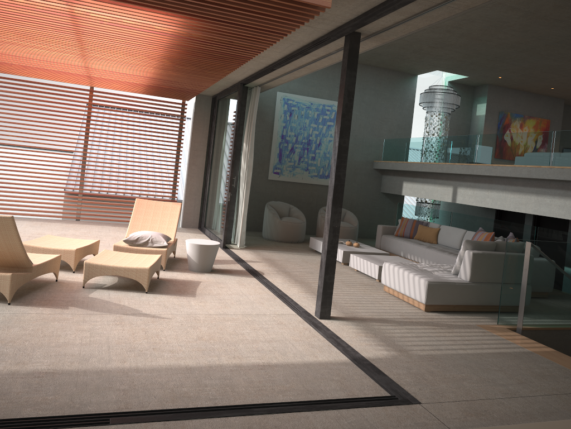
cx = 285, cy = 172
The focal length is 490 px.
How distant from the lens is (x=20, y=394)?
2.92 metres

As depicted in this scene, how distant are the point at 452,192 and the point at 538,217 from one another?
6.06ft

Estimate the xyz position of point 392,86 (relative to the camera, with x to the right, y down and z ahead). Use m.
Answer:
(2.73, -2.20, 12.52)

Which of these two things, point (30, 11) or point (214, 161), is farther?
point (214, 161)

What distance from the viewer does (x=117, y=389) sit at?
3109 millimetres

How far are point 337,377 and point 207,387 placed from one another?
3.24 ft

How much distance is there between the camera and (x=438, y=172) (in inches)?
392

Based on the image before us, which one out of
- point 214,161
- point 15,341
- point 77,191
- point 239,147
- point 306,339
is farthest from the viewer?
point 77,191

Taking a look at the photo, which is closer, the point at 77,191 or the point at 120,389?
the point at 120,389

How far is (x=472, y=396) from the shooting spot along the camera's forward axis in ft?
11.6

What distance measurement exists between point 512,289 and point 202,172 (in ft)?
23.3

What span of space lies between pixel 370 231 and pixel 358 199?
89 centimetres

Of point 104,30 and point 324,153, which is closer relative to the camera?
point 104,30

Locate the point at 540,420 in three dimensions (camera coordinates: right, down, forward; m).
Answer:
(1.69, 1.64, 3.27)

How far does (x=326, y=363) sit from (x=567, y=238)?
231 inches

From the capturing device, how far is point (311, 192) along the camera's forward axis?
11.9 m

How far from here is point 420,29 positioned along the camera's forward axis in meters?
4.73

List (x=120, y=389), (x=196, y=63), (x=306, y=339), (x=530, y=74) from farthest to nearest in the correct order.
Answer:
(x=530, y=74)
(x=196, y=63)
(x=306, y=339)
(x=120, y=389)

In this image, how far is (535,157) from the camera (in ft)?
26.2

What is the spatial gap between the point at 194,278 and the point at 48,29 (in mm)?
3403

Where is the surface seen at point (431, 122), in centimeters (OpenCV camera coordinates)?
(370, -127, 1247)

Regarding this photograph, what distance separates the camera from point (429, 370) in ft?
13.0

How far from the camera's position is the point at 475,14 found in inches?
312
